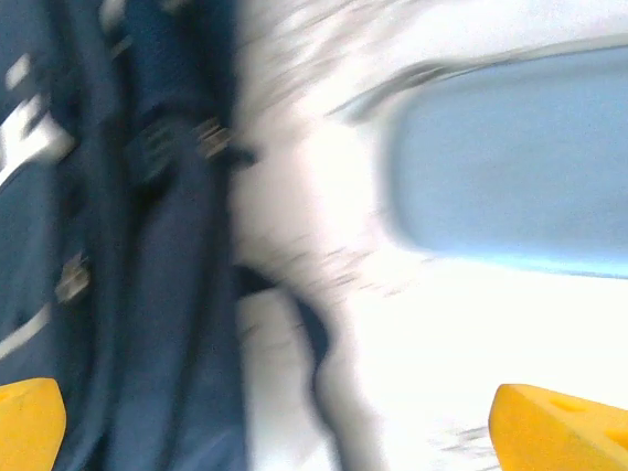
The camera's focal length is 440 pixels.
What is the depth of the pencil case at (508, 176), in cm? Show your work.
Real size ~ 7.5 cm
Edges: (508, 64), (508, 254)
Apparent size = 254 - 64 = 190 px
Depth = focal length * real size / apparent size = 440 * 7.5 / 190 = 17.4 cm
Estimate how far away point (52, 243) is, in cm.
20.8
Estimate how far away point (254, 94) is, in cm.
27.4
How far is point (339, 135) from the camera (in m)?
0.242
